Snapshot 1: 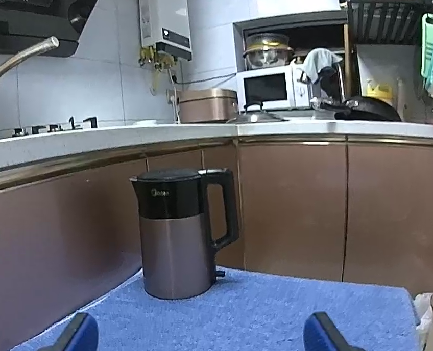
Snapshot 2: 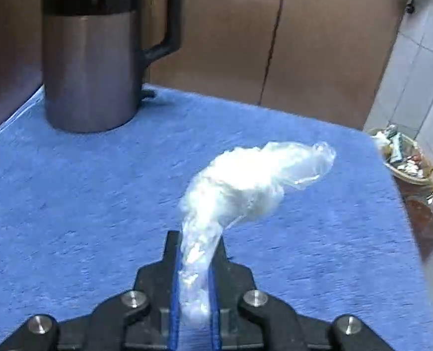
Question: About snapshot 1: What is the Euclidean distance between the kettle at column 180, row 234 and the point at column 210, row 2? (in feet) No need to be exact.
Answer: ~6ft

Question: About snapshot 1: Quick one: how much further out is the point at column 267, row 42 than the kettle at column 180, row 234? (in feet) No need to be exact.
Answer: ~4ft

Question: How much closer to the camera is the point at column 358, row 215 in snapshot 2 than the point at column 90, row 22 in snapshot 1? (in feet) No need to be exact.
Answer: 3ft

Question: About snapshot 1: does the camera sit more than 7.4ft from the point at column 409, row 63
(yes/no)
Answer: No

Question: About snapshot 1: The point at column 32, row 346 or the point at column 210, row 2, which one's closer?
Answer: The point at column 32, row 346

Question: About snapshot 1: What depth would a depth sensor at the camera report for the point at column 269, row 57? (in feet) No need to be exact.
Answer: ~6ft

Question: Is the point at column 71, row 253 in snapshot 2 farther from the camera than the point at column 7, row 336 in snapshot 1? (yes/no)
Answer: No

